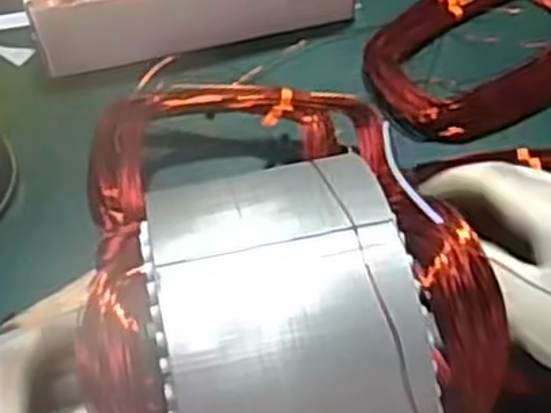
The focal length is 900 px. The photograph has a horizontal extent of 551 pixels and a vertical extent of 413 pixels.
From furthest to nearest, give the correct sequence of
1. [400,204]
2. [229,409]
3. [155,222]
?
1. [155,222]
2. [400,204]
3. [229,409]

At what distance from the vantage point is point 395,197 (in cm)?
39.8

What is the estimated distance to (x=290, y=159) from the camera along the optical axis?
637mm

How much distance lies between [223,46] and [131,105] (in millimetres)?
115

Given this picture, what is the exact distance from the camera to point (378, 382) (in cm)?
35.5

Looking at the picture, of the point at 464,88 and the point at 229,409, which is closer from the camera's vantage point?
the point at 229,409

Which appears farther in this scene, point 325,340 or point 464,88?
point 464,88

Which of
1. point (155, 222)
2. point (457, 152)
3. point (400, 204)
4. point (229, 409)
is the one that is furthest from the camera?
point (457, 152)

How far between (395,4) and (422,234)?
0.368 meters

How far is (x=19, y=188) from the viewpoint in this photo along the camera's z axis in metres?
0.627

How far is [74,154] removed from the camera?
2.082 feet

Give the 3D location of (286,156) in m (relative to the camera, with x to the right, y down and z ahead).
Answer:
(0.008, -0.035, 0.638)

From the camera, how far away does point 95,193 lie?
610 mm

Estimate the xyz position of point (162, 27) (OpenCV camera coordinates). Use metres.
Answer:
(-0.083, -0.132, 0.652)

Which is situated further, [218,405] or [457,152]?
[457,152]

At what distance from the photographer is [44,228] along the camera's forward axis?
612 mm

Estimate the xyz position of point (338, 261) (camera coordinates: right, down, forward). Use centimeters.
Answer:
(2.5, 2.2, 36.7)

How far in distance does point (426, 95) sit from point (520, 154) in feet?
0.253

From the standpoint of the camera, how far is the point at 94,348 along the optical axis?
1.208ft

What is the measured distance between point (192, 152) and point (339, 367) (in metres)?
0.320

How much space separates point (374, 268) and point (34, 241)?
0.319 meters

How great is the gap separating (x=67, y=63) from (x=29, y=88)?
1.60 inches

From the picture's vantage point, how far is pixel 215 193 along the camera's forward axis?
0.608m
